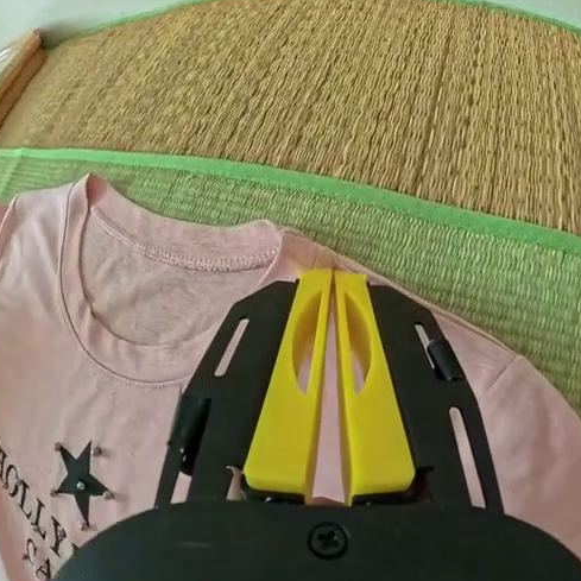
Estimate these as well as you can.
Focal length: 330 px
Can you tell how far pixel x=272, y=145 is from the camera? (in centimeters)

21.5 cm

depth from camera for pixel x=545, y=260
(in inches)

5.6 in

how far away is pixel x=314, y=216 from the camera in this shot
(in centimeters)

18.9 cm

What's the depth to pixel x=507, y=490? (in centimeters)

11.7 cm

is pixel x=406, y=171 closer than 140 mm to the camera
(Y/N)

N

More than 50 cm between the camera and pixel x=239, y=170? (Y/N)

N

